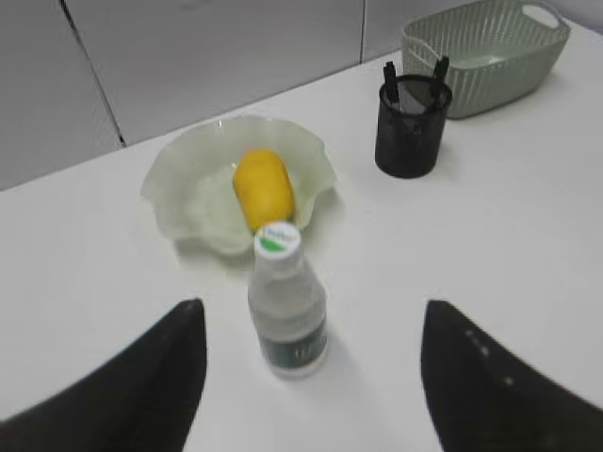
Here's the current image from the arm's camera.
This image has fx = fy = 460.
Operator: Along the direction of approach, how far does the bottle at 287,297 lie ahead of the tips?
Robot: 178 millimetres ahead.
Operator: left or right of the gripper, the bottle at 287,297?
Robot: Left, no doubt.
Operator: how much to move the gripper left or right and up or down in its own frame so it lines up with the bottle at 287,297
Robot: The gripper should go 13 millimetres to the left and 96 millimetres down.
